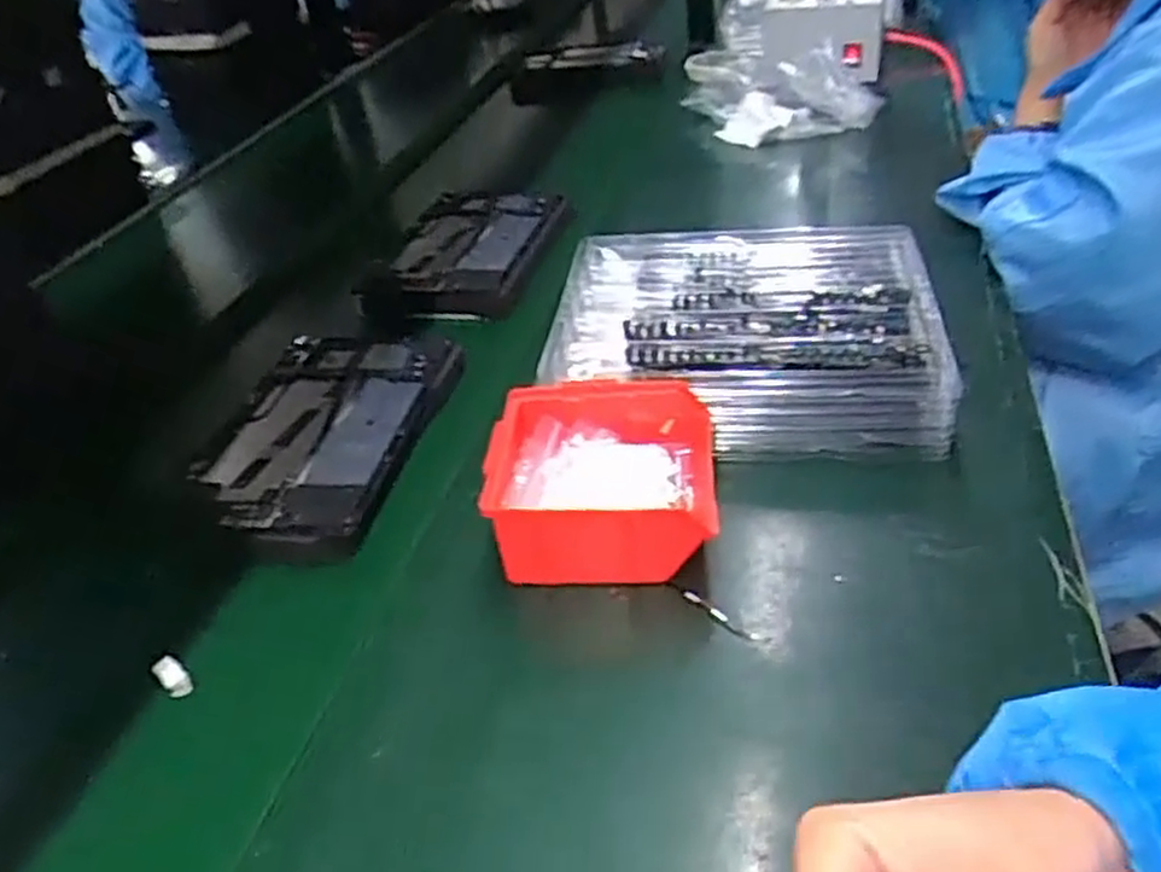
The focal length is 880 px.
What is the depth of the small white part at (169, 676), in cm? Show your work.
Endpoints: (159, 658), (187, 696)
Actual size ≈ 2.8 cm
Size in pixels = √((187 - 159)² + (696 - 658)²) = 47 px
Depth = focal length × actual size / size in pixels = 880 × 2.8 / 47 = 52.4 cm
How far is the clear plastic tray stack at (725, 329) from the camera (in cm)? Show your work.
Endpoints: (535, 374), (961, 374)
Actual size ≈ 33.0 cm
Size in pixels = 961 - 535 = 426 px
Depth = focal length × actual size / size in pixels = 880 × 33.0 / 426 = 68.2 cm
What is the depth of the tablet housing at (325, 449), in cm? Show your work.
Endpoints: (440, 336), (260, 558)
Actual size ≈ 22.0 cm
Size in pixels = √((440 - 260)² + (558 - 336)²) = 286 px
Depth = focal length × actual size / size in pixels = 880 × 22.0 / 286 = 67.7 cm
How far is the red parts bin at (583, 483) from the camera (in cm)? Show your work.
Endpoints: (477, 498), (717, 498)
Actual size ≈ 15.3 cm
Size in pixels = 717 - 477 = 240 px
Depth = focal length × actual size / size in pixels = 880 × 15.3 / 240 = 56.1 cm
